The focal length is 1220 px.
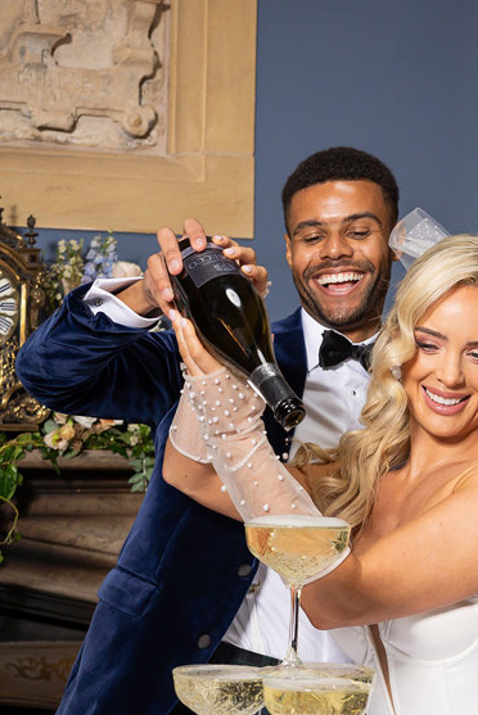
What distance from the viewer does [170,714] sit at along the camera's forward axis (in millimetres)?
1909

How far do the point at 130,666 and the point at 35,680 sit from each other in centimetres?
140

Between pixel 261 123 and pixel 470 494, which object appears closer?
pixel 470 494

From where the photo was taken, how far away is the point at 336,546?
3.73 feet

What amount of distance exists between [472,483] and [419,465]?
187 mm

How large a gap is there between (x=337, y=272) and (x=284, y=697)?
3.77 feet

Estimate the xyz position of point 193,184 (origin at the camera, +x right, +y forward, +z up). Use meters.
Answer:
(-0.12, 3.38, 0.47)

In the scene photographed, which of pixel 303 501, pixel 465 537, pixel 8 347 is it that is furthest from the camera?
pixel 8 347

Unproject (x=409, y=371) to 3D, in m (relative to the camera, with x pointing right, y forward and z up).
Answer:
(0.24, 1.75, -0.02)

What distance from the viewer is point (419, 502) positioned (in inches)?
68.2

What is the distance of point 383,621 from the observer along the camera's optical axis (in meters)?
1.63

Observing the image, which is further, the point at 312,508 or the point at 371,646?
the point at 371,646

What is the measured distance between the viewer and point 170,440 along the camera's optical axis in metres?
1.64

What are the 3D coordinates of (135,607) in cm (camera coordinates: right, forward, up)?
(-15, 178, -37)

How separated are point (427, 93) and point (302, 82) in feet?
1.20

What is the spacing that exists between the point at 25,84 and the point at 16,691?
1599 mm

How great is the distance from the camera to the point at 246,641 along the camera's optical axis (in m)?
1.92

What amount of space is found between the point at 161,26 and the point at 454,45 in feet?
2.75

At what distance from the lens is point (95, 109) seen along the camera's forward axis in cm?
341

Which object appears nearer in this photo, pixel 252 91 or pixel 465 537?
pixel 465 537

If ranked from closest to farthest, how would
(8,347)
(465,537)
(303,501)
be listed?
1. (303,501)
2. (465,537)
3. (8,347)

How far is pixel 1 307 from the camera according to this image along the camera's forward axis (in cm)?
312

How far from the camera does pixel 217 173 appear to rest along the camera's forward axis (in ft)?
11.2
